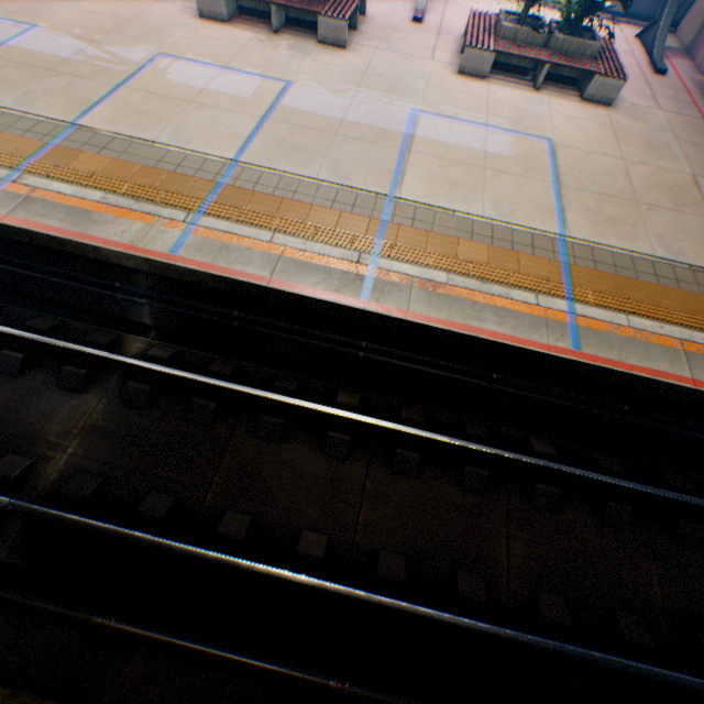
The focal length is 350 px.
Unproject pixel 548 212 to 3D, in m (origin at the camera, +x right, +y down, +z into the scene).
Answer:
(3.57, -2.53, 6.40)

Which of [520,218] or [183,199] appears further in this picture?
[520,218]

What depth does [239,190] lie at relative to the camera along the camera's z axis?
5.91 metres

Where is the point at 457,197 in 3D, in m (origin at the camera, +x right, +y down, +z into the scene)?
(1.90, -2.80, 6.37)

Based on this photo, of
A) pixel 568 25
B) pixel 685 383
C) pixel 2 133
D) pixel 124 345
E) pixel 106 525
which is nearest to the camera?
pixel 106 525

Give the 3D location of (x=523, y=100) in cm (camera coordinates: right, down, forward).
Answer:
(418, -615, 861)

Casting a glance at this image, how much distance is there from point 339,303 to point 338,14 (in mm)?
8504

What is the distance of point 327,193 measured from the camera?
611 cm

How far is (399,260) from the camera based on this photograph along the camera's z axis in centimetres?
545

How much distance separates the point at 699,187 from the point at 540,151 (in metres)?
3.35

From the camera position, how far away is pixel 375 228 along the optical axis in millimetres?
5766

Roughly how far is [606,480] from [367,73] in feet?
32.2

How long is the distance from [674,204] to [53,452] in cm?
1144

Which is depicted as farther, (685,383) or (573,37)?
(573,37)

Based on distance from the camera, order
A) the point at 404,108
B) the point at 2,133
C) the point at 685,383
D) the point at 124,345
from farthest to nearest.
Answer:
the point at 404,108 → the point at 2,133 → the point at 124,345 → the point at 685,383

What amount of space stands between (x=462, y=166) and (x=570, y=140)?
121 inches

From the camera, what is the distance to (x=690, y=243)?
6.34 metres

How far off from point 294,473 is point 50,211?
532cm

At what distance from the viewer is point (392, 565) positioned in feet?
14.2

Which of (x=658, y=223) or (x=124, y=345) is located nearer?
(x=124, y=345)

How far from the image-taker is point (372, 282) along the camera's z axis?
17.0 feet

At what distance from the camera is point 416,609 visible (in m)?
3.92

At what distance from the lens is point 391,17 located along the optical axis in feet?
34.8
